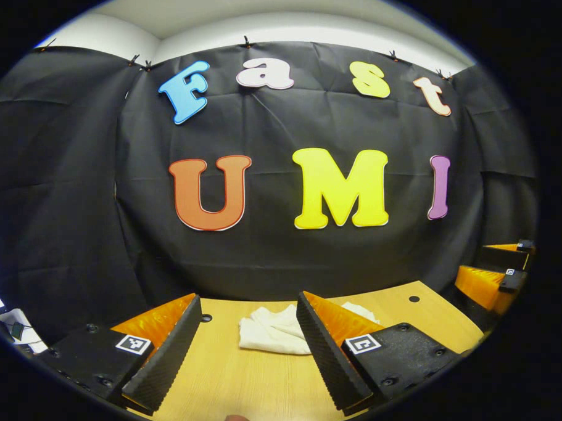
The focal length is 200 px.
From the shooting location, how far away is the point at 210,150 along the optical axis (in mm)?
432

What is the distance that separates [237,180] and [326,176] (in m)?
0.20

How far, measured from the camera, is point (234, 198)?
1.459ft

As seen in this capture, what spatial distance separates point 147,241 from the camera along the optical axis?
0.42 meters

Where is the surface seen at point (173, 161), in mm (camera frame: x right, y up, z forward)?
(-260, 139, 418)

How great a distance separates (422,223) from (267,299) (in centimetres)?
45.7

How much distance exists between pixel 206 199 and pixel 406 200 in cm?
47.8

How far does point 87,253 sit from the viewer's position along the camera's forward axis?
0.28 m

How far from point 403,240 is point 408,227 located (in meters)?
0.04

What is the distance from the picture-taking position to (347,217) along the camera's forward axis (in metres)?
0.44

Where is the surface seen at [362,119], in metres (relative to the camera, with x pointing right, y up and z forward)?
(0.208, 0.253, 0.411)

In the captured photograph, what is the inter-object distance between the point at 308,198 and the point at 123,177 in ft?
1.57

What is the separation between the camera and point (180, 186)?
0.43 m

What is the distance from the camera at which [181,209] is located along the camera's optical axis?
43.0 cm

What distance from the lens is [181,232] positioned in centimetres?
43.8

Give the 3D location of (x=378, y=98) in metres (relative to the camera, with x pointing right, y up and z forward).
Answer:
(0.279, 0.342, 0.410)

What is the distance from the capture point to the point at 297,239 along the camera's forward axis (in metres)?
0.45

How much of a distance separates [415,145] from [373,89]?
204 millimetres
